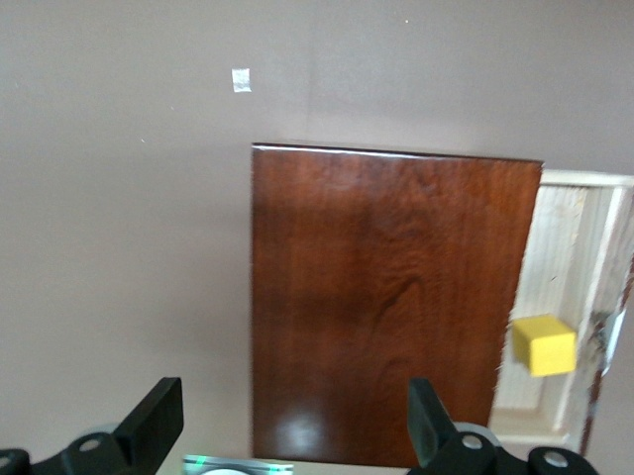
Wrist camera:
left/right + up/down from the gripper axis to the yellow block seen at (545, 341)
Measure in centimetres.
27.8 centimetres to the right and 8.2 centimetres down.
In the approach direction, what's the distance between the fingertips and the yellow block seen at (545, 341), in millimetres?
Approx. 283 millimetres.
